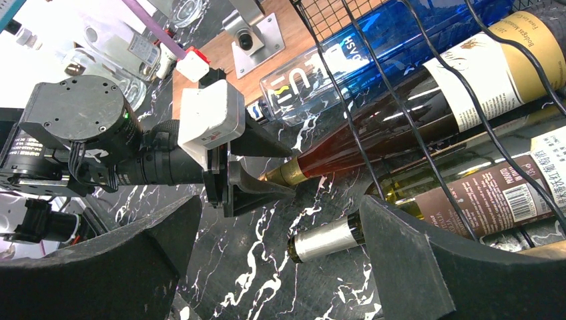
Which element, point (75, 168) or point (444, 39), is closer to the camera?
point (75, 168)

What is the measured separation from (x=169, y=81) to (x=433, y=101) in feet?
1.92

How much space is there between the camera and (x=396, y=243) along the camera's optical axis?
102mm

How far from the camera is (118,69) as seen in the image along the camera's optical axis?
688 mm

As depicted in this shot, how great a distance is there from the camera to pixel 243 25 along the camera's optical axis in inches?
17.99

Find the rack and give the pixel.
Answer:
[327,13]

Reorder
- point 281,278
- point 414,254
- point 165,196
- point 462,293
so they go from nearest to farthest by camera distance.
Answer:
point 462,293 < point 414,254 < point 281,278 < point 165,196

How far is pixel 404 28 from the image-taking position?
0.984ft

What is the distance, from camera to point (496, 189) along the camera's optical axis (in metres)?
0.20

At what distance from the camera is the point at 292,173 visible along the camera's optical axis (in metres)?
0.33

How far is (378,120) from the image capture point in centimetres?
27.4

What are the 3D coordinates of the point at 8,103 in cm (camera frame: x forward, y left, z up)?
(72.2, 69.4, 15.0)

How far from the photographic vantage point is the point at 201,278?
416 millimetres

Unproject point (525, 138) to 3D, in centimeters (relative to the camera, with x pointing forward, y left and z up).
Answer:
(20.0, -16.9, 1.7)

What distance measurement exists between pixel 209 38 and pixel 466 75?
547 millimetres

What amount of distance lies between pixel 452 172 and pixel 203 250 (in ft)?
1.15

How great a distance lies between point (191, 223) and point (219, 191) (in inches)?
6.23

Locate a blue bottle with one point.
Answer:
[413, 33]

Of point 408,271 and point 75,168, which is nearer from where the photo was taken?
point 408,271
